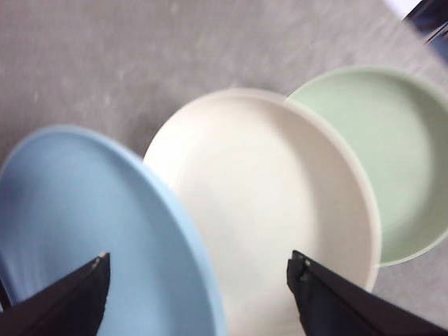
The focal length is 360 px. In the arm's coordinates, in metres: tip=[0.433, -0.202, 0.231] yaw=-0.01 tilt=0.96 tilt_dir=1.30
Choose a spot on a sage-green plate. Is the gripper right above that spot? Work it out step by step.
Sage-green plate: at (392, 150)
Where the gripper would land: (150, 313)
Gap right in the picture ≈ 0.236 m
Gap up in the picture ≈ 0.176 m
Picture right, in the arm's axes = (cos(yaw), sin(yaw)) = (cos(-0.01), sin(-0.01)) = (1.000, -0.010)
Picture up, in the arm's axes = (-sin(yaw), cos(yaw)) = (0.010, 1.000)
Move = gap right * picture right + gap up * picture up = 0.236 * (1.000, -0.010) + 0.176 * (0.010, 1.000) = (0.238, 0.174) m
New position = tip + move = (0.433, -0.202) + (0.238, 0.174) = (0.671, -0.028) m
Length of the move = sqrt(0.238^2 + 0.174^2) = 0.295 m
Lined up (within 0.02 m)? 0.295 >= 0.02, so no
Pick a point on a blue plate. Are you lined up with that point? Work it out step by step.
Blue plate: at (82, 238)
Where the gripper would land: (150, 313)
Gap right in the picture ≈ -0.041 m
Gap up in the picture ≈ 0.047 m
Picture right, in the arm's axes = (cos(yaw), sin(yaw)) = (cos(-0.01), sin(-0.01)) = (1.000, -0.010)
Picture up, in the arm's axes = (-sin(yaw), cos(yaw)) = (0.010, 1.000)
Move = gap right * picture right + gap up * picture up = -0.041 * (1.000, -0.010) + 0.047 * (0.010, 1.000) = (-0.041, 0.047) m
New position = tip + move = (0.433, -0.202) + (-0.041, 0.047) = (0.392, -0.155) m
Length of the move = sqrt((-0.041)^2 + 0.047^2) = 0.062 m
Lined up (within 0.02 m)? 0.062 >= 0.02, so no
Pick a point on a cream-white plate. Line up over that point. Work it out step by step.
Cream-white plate: at (266, 214)
Where the gripper would land: (150, 313)
Gap right in the picture ≈ 0.092 m
Gap up in the picture ≈ 0.086 m
Picture right, in the arm's axes = (cos(yaw), sin(yaw)) = (cos(-0.01), sin(-0.01)) = (1.000, -0.010)
Picture up, in the arm's axes = (-sin(yaw), cos(yaw)) = (0.010, 1.000)
Move = gap right * picture right + gap up * picture up = 0.092 * (1.000, -0.010) + 0.086 * (0.010, 1.000) = (0.093, 0.085) m
New position = tip + move = (0.433, -0.202) + (0.093, 0.085) = (0.526, -0.117) m
Length of the move = sqrt(0.093^2 + 0.085^2) = 0.126 m
Lined up to begin with (within 0.02 m)? 0.126 >= 0.02, so no
